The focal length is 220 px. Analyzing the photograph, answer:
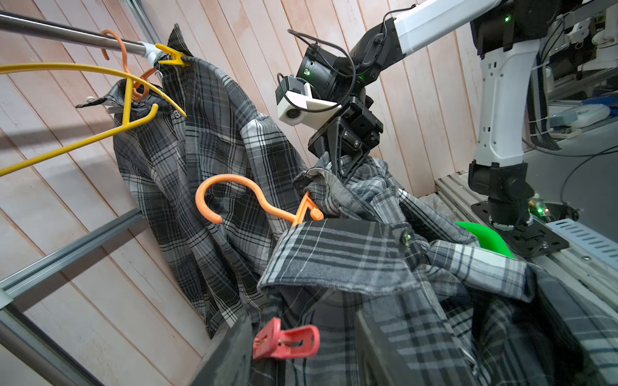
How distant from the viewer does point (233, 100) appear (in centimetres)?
33.5

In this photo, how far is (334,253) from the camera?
0.137 metres

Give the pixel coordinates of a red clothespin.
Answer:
[285, 340]

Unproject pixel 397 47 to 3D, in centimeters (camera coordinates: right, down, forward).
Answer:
(13.8, -20.6, 31.6)

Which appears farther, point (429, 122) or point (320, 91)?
point (429, 122)

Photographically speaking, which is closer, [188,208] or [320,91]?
[320,91]

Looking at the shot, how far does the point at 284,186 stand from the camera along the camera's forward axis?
387 mm

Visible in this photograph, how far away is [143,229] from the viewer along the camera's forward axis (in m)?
0.530

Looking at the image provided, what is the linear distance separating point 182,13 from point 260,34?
0.258m

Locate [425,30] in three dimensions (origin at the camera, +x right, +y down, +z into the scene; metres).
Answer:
(0.178, -0.230, 0.317)

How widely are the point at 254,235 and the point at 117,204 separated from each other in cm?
33.8

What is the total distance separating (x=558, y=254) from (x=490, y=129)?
23.6 centimetres

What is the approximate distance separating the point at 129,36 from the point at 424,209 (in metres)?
0.921

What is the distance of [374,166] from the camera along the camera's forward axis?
293mm

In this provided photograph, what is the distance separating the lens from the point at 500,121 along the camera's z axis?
0.381 m

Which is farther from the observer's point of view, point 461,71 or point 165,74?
point 461,71

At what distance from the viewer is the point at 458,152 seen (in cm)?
71.8

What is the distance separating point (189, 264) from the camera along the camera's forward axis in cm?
55.6
